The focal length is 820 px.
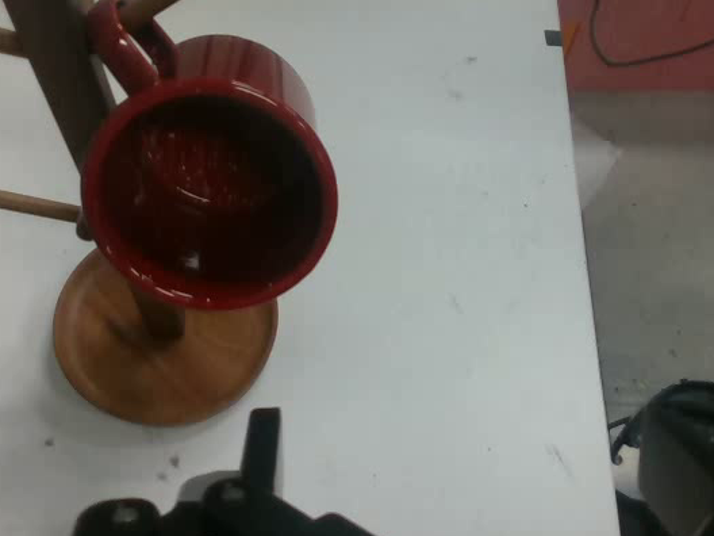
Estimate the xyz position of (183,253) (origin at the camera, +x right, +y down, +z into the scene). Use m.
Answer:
(-0.080, -0.007, 0.374)

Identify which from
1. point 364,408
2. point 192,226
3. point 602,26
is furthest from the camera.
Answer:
point 602,26

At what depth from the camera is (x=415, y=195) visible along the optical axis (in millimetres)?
618

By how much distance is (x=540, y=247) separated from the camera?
1.970 feet

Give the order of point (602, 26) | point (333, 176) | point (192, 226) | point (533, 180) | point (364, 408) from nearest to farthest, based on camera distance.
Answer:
point (333, 176)
point (192, 226)
point (364, 408)
point (533, 180)
point (602, 26)

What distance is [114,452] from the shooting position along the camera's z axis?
0.513 m

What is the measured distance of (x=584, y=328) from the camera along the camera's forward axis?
57.0 cm

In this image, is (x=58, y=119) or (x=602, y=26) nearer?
(x=58, y=119)

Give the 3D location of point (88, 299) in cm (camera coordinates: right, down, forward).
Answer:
(-17.9, 2.1, 54.4)

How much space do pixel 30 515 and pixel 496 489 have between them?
11.20 inches

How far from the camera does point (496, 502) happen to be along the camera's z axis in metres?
0.509

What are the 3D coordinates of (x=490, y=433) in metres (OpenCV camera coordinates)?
(0.086, 0.107, 0.530)

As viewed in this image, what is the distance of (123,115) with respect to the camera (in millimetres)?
297

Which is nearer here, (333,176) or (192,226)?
(333,176)

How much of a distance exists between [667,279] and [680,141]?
10.84 inches

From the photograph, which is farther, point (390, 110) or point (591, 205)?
point (591, 205)

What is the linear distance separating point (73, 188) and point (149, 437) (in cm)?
20.6

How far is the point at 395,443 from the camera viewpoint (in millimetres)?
524

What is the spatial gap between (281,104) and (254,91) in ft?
0.036

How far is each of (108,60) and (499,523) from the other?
35.4 cm

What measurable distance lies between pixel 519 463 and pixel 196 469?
8.00 inches

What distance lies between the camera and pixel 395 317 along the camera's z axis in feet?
1.862

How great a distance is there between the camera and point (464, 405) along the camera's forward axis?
53.8 cm
